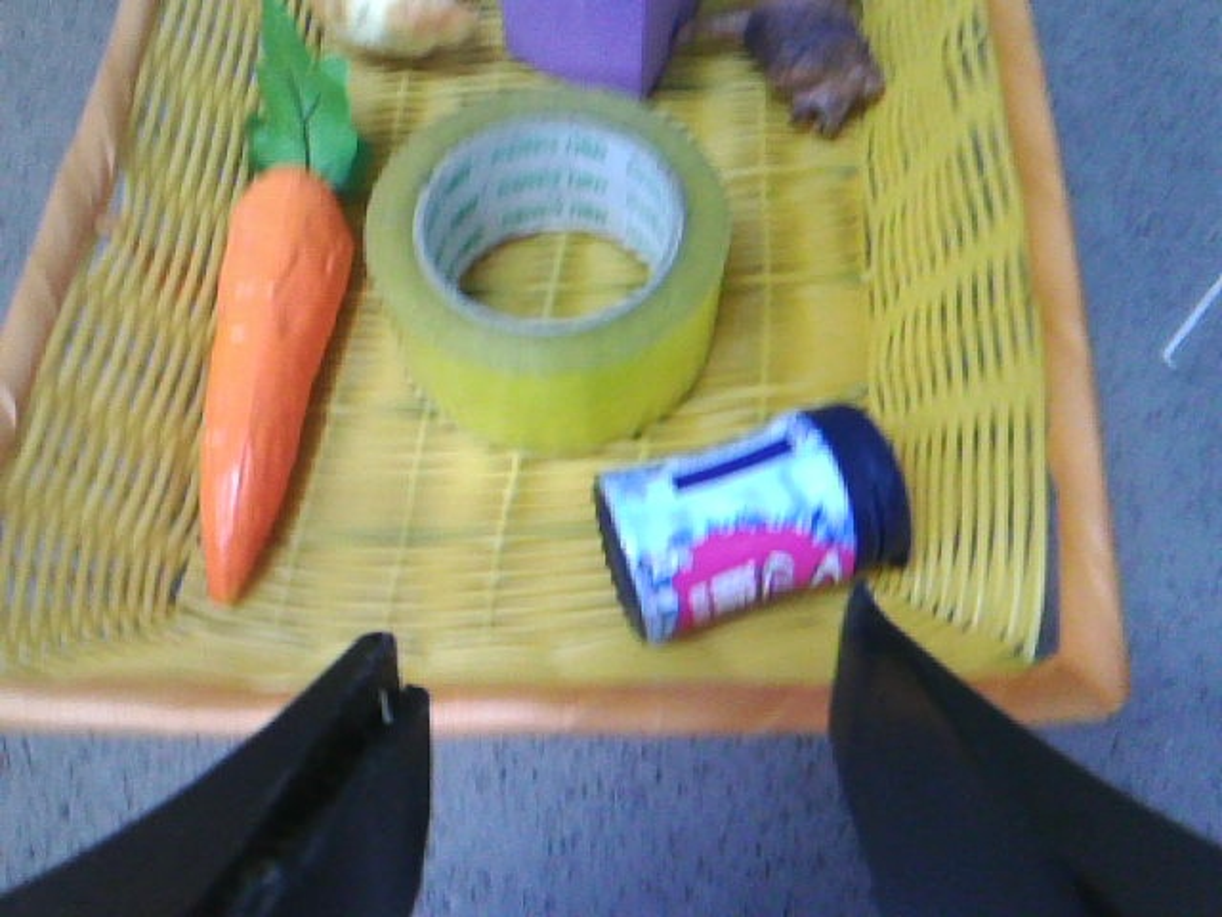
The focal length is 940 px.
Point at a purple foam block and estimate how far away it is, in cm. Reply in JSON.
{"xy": [592, 42], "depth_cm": 34.6}
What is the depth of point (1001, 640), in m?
0.234
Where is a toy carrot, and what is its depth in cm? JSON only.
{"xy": [287, 262], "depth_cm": 30.4}
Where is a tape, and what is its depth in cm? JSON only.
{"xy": [541, 161], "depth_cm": 31.8}
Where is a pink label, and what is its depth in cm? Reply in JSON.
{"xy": [739, 568], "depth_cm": 24.1}
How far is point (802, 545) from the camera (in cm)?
24.3
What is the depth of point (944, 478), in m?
0.268
